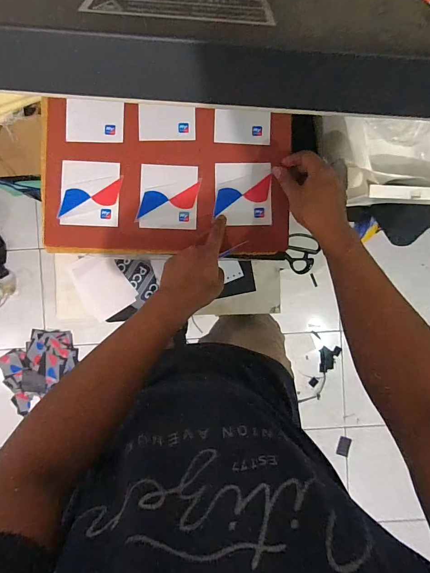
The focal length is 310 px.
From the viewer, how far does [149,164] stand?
1.508 ft

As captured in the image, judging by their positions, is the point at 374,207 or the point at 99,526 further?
the point at 374,207

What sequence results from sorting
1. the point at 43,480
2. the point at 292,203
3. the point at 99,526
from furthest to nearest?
the point at 292,203 > the point at 43,480 > the point at 99,526

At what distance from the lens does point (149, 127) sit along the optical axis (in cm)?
45.2

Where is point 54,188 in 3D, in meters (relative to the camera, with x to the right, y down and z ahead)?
(-0.249, -0.154, 0.444)

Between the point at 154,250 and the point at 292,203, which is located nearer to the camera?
the point at 292,203

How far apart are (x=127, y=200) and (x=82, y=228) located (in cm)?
8.3

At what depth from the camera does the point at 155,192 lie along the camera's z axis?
470 mm

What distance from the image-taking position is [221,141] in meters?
0.47

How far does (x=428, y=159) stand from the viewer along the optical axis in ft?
1.96

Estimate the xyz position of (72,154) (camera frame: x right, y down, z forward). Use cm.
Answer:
(-22.5, -21.0, 44.7)

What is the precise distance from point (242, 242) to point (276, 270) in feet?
0.57

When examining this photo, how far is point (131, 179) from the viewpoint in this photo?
45.9 cm

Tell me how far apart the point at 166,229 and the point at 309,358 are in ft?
3.38

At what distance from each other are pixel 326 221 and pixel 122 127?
334 mm

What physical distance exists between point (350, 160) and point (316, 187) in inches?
4.21

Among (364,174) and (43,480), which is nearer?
(43,480)

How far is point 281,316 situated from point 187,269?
3.631 ft

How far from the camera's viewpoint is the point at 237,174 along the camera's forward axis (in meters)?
0.48

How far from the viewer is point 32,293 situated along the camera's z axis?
4.125 feet

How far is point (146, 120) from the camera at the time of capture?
0.45 meters

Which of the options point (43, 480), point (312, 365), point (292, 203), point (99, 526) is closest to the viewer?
point (99, 526)

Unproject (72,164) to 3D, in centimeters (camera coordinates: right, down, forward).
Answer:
(-22.1, -19.1, 44.2)
